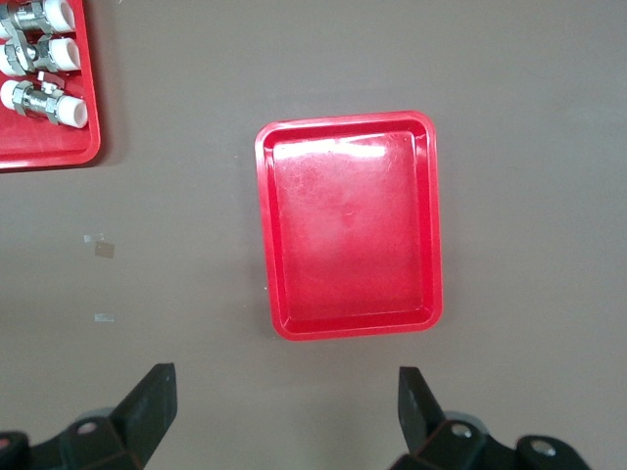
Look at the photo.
Input: Does reaching the plain red tray at 349,181 mean moving the hand left or right?
Output: right
Input: The plain red tray at 349,181: how far in front of the fingers, along the direction the hand points?
Output: 43.2 centimetres
